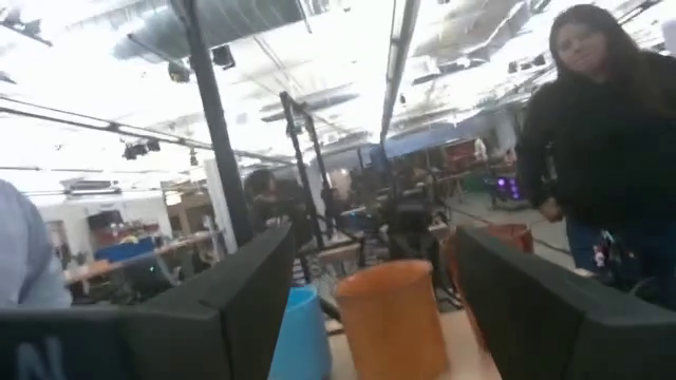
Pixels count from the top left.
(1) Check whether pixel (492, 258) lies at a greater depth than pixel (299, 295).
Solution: nope
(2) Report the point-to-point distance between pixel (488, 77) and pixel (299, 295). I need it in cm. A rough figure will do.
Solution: It comes to 485 cm.
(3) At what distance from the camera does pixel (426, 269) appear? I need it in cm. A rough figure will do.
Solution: The camera is 36 cm from pixel (426, 269).
